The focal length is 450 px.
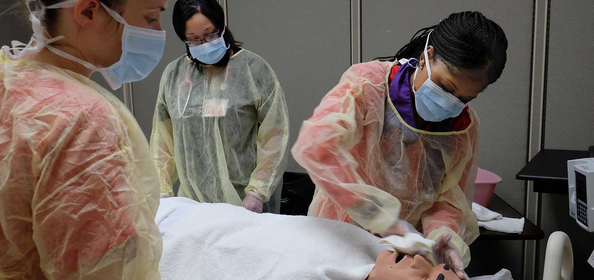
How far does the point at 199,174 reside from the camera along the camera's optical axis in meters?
1.96

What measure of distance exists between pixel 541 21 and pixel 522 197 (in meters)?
1.00

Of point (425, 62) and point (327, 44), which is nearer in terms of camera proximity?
point (425, 62)

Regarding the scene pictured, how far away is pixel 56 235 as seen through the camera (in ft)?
2.06

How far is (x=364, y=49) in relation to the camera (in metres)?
2.81

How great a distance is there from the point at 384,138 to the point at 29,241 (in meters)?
0.98

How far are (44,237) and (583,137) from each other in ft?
8.87

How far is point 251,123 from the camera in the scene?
197 cm

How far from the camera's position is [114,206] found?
65 cm

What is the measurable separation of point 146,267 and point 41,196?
0.20 meters

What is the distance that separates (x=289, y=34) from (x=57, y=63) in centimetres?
231

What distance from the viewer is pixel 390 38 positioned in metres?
2.76

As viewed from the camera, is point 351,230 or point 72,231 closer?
point 72,231

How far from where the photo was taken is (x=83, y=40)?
0.74m

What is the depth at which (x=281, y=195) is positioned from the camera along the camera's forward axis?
2453 millimetres

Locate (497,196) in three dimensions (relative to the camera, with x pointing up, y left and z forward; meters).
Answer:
(-0.32, -1.14, 2.58)

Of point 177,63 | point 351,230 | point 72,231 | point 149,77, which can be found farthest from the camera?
point 149,77

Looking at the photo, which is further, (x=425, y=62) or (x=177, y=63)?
(x=177, y=63)

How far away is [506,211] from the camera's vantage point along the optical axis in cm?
220

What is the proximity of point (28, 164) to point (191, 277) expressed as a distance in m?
0.63

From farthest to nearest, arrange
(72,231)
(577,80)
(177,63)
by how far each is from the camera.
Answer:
(577,80), (177,63), (72,231)

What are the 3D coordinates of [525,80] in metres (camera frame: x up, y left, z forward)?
(0.34, -1.29, 2.56)

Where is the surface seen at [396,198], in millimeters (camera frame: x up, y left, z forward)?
(-164, -279, 1269)
